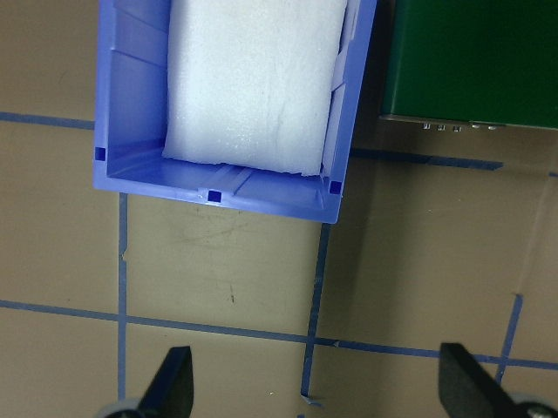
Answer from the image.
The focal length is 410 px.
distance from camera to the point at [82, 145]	18.7 inches
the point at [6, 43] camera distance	17.6 inches
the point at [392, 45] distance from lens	14.7 inches
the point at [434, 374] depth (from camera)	20.9 inches
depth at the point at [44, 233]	19.9 inches
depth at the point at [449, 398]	5.1 inches
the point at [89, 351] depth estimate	21.6 inches
